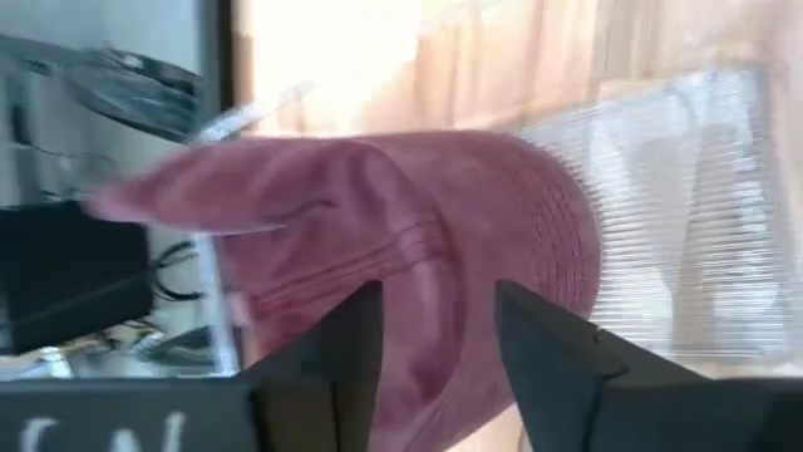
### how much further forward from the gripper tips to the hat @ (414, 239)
About 0.7 cm

